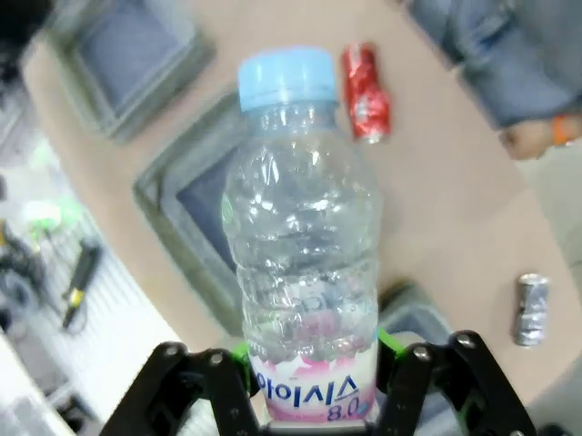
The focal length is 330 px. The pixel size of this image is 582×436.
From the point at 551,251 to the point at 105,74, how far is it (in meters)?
0.816

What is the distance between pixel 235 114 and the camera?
1.490 feet

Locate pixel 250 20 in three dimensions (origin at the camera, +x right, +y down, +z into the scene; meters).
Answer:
(-0.060, -0.321, 0.454)

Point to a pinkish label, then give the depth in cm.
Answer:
(314,389), 9.4 cm

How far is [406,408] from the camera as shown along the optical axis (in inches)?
2.95

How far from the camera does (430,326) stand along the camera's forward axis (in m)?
0.447

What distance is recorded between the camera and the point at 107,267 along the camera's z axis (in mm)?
675

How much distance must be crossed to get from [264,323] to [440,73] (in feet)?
1.575

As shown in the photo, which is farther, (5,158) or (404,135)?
(5,158)

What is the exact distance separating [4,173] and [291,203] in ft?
2.381

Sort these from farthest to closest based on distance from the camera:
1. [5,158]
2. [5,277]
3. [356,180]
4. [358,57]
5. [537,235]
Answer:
1. [5,158]
2. [5,277]
3. [537,235]
4. [358,57]
5. [356,180]

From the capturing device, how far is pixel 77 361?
2.342ft

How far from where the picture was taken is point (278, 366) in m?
0.096

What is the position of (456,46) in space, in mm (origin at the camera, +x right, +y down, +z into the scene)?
(283, -302, 460)

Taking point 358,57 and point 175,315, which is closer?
point 358,57

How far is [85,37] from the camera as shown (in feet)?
1.575

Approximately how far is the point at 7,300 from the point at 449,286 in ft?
3.393

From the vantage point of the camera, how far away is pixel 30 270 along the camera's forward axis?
669mm

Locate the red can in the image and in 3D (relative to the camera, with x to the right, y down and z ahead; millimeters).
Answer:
(366, 94), at (99, -168, 399)
